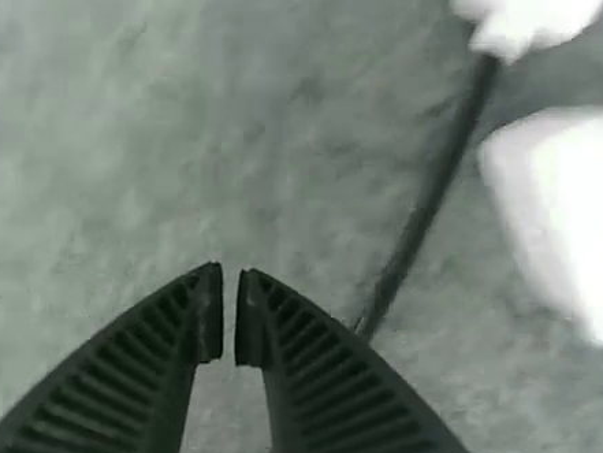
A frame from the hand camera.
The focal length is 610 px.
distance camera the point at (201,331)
Roughly 11.4 centimeters from the viewpoint.

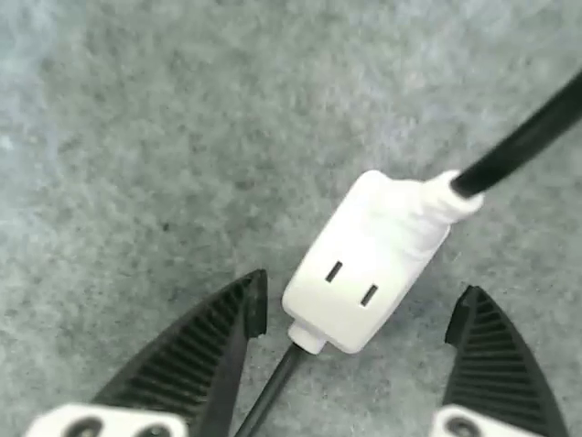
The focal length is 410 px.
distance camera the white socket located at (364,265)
Roughly 11.5 centimeters from the viewpoint.

